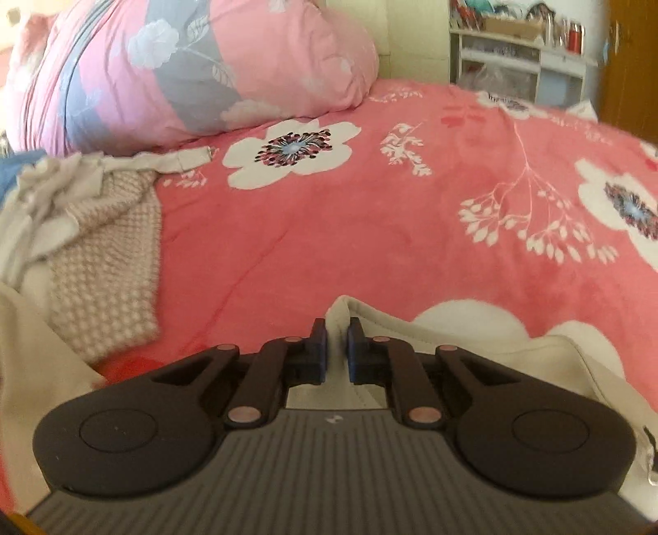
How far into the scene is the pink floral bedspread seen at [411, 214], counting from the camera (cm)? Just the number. 28.5
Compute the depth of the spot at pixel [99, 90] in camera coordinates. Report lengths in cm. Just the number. 40.4
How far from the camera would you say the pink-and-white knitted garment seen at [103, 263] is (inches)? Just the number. 9.8
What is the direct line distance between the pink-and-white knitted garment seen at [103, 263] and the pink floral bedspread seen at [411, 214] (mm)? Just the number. 319
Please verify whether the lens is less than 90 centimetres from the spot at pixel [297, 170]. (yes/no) Yes
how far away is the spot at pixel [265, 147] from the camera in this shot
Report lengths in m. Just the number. 0.485
